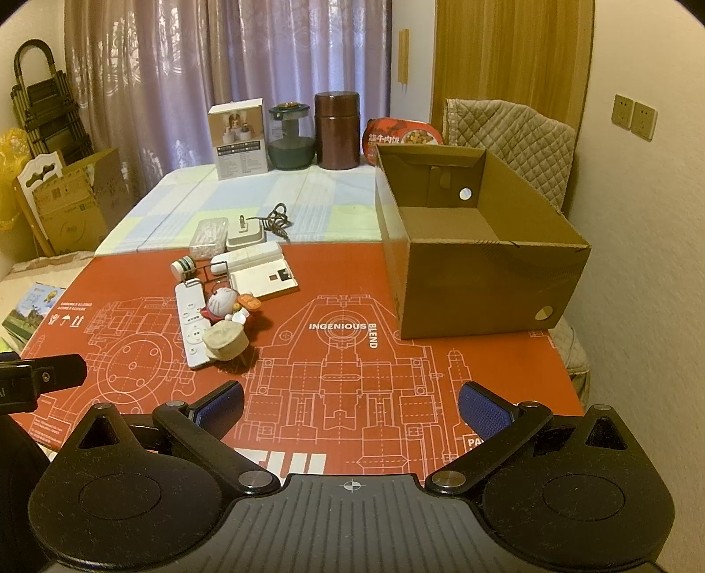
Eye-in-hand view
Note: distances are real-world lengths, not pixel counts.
Question: How far is it from pixel [303, 221] over to pixel [618, 359]? Roughly is fine.
Answer: 0.87 m

Question: How far is it from pixel [423, 306] over to pixel [67, 273]? Roughly is fine.
Answer: 1.34 m

Question: How far is it from pixel [161, 293] over to pixel [231, 370]? Roughly is fine.
Answer: 0.20 m

Question: distance from camera to pixel [231, 370]? Roughly is fine.
Answer: 0.34 m

Question: Estimate depth: pixel [618, 359]. Roughly is fine.
Answer: 0.68 m

Question: In this picture, how far from the camera is pixel [423, 306]? Roughly is fine.
Answer: 0.34 m

